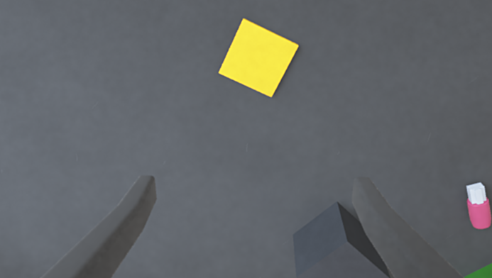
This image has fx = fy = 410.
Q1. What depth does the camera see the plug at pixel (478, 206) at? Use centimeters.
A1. Roughly 35 cm from the viewpoint.

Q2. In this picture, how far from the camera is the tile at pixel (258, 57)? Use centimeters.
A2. I'd say 32 cm.

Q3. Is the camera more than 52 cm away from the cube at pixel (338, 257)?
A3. no

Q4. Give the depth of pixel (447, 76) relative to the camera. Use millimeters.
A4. It's about 318 mm away.

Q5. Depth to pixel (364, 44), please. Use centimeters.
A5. Depth: 31 cm.

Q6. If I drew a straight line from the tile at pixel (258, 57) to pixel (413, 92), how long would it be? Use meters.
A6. About 0.13 m.

